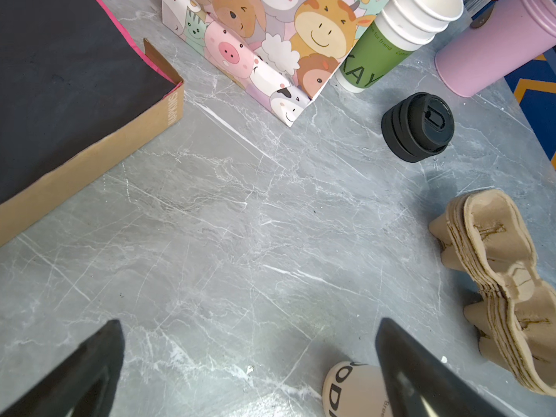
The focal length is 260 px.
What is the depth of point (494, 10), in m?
0.42
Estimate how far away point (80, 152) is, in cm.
20.2
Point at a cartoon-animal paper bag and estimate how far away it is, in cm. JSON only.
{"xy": [274, 19], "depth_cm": 24.3}
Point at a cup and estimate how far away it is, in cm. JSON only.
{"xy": [524, 25], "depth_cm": 38.9}
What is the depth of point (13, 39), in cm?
22.8
